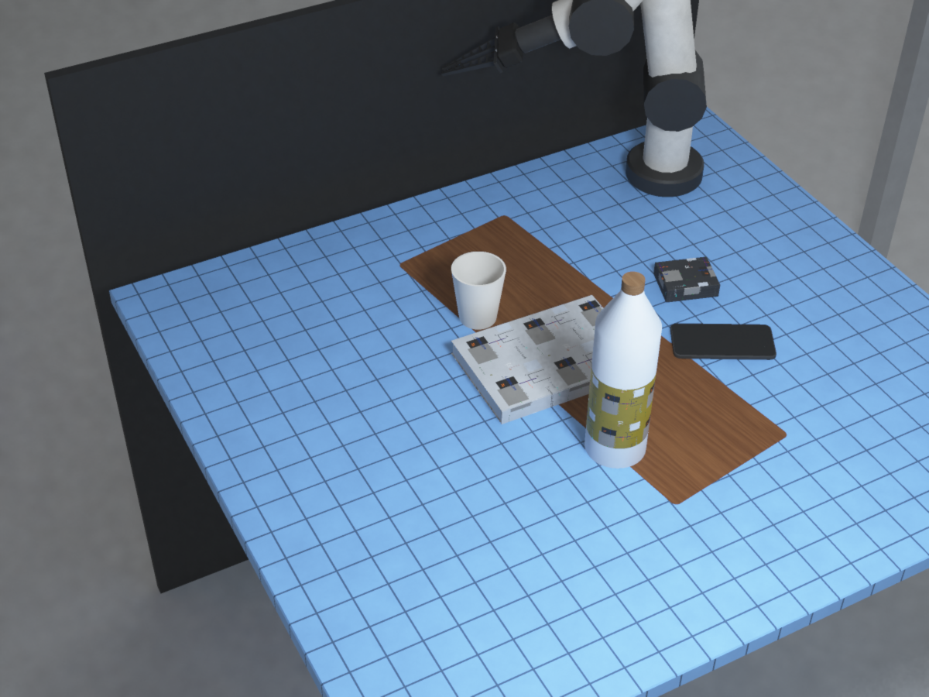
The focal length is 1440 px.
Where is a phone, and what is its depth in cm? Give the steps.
Location: (722, 341)
Opposite edges: (671, 340), (773, 342)
Apparent span = √((773 - 671)² + (342 - 340)²) = 102 px
True span ≈ 15.7 cm
Distance = focal length · true span / apparent span = 1440 · 15.7 / 102 = 221.6 cm
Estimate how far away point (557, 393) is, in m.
2.11
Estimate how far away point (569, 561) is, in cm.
191.2
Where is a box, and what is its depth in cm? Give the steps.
Location: (687, 279)
Opposite edges: (657, 282), (715, 276)
Apparent span = √((715 - 657)² + (282 - 276)²) = 58 px
True span ≈ 9.5 cm
Distance = focal length · true span / apparent span = 1440 · 9.5 / 58 = 235.9 cm
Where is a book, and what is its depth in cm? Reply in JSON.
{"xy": [532, 359], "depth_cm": 216.0}
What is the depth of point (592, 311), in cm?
224.2
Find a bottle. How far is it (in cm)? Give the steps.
Location: (622, 376)
Opposite edges: (591, 366), (655, 373)
Apparent span = √((655 - 591)² + (373 - 366)²) = 64 px
True span ≈ 8.6 cm
Distance = focal length · true span / apparent span = 1440 · 8.6 / 64 = 193.5 cm
